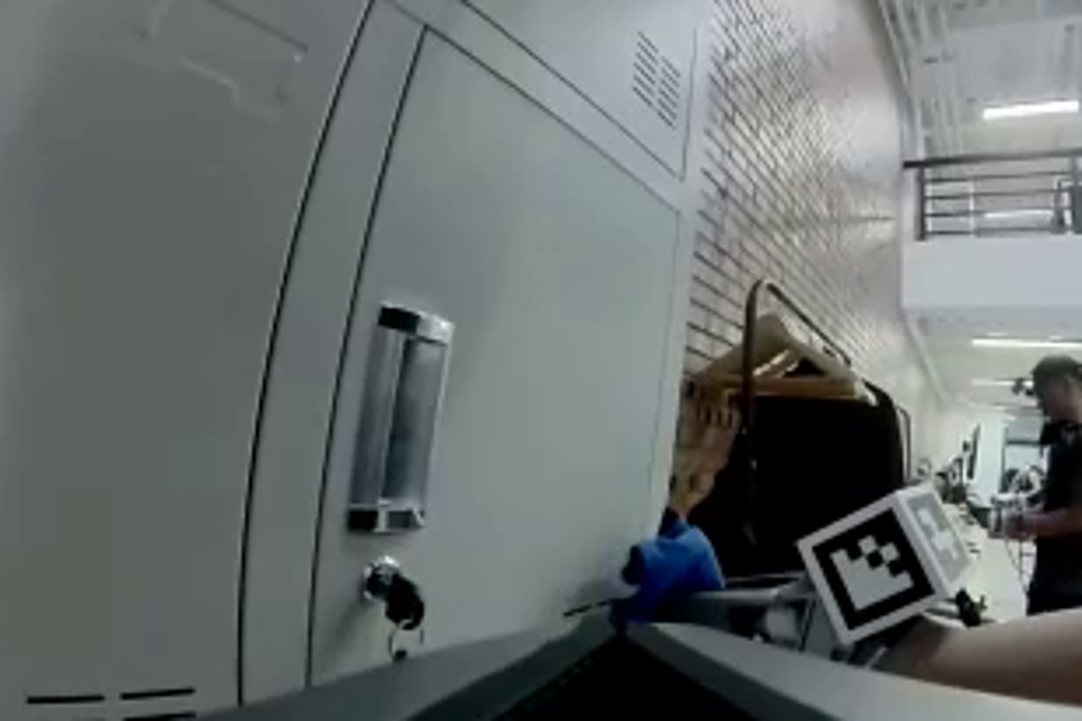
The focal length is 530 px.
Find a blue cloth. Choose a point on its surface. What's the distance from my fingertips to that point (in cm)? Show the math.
Where the fingertips would meet: pixel (651, 616), depth ~ 11.0 cm
Blue cloth: pixel (667, 568), depth ~ 34.3 cm
Ahead = object depth - fingertip depth = 34.3 - 11.0 = 23.3 cm
Right of the fingertips ~ 2.7 cm
Down from the fingertips ~ 7.8 cm
Distance = sqrt(ahead**2 + right**2 + down**2) = sqrt(23.3**2 + 2.7**2 + 7.8**2) = 24.7 cm
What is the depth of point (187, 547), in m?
0.163
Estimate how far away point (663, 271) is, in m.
0.425
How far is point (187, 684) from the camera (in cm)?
15.8
